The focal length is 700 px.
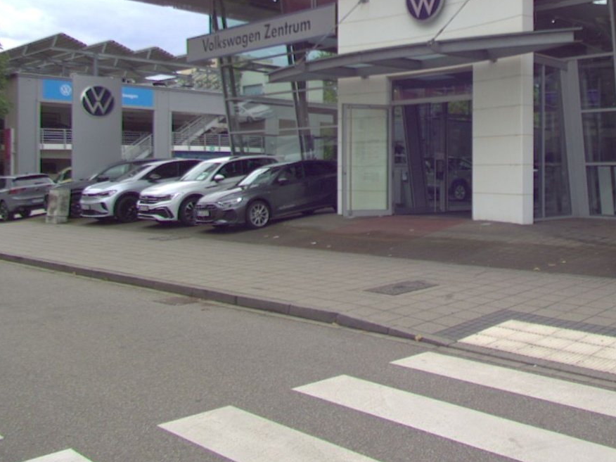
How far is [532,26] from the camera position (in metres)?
12.6

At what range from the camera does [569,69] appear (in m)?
13.9

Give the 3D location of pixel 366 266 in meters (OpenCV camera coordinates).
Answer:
(0.93, 0.53, 10.98)

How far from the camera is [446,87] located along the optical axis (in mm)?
16960

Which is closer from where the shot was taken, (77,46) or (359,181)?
(359,181)

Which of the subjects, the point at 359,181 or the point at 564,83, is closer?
the point at 564,83

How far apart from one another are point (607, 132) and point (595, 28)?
2453 millimetres

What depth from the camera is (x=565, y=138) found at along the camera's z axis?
1429 cm

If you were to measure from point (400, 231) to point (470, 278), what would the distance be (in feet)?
15.7

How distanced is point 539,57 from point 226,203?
752 cm

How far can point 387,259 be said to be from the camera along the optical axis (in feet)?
38.5

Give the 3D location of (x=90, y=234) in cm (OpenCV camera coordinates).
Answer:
(-546, 4, 1930)

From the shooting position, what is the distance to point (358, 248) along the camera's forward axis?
12773 mm

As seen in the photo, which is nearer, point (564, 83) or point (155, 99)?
point (564, 83)

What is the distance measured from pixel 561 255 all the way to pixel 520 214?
2.40 metres

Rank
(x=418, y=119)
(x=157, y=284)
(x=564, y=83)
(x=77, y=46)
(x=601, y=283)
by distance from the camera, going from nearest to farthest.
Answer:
(x=601, y=283) → (x=157, y=284) → (x=564, y=83) → (x=418, y=119) → (x=77, y=46)

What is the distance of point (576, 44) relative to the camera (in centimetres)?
1074

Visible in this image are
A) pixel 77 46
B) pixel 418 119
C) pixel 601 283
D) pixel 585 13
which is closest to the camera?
pixel 601 283

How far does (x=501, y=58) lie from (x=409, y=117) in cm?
521

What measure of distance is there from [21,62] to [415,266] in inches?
1833

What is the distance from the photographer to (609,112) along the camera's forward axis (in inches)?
530

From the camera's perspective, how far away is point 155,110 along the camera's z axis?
50.0m

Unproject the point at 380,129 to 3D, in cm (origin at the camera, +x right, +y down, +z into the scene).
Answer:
(165, -224, 1589)
